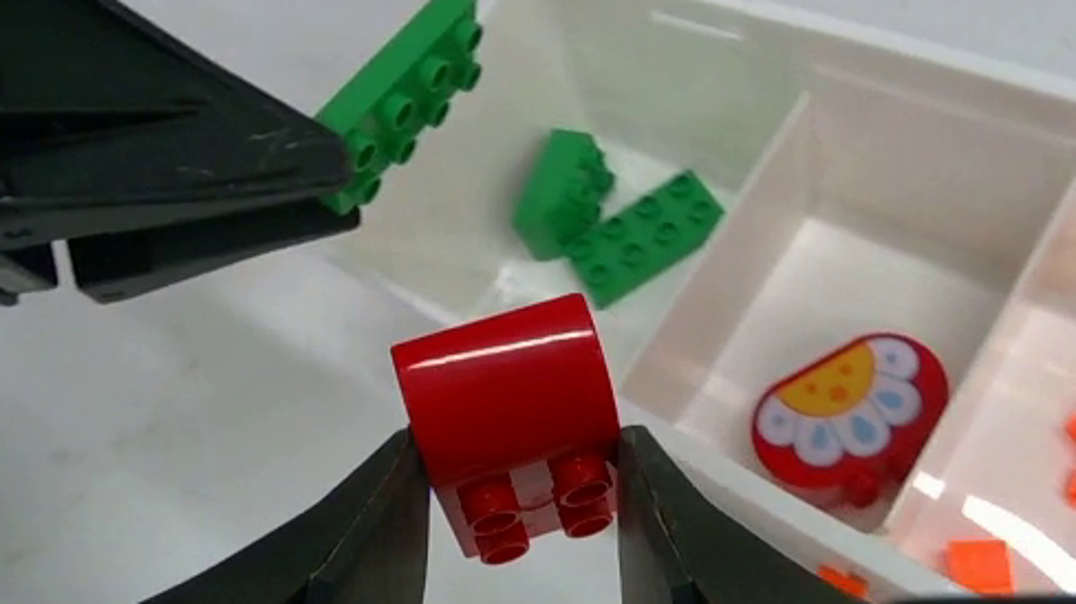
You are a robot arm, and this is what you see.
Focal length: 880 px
If the green lego at pixel (402,91) were turned to face the green brick at pixel (666,223), would it be facing to the right or left in the photo?
=> right
If someone denied that the green lego at pixel (402,91) is farther from the camera than the green brick at pixel (666,223), would they be wrong or right?
=> right
If this photo were rotated 90 degrees counterclockwise, would the green brick at pixel (666,223) be below or above the green lego at pixel (402,91)?
=> above
If a background remover erased everything farther away than the nearer of the green brick at pixel (666,223) and the green lego at pixel (402,91), would the green brick at pixel (666,223) be erased?
=> yes
Looking from the bottom of the picture upward, is the green lego at pixel (402,91) seen earlier than the green brick at pixel (666,223)?
=> no
If y coordinates were measured upward from the bottom edge of the photo, which of the green lego at pixel (402,91) or the green brick at pixel (666,223) would have the larger y?
=> the green lego
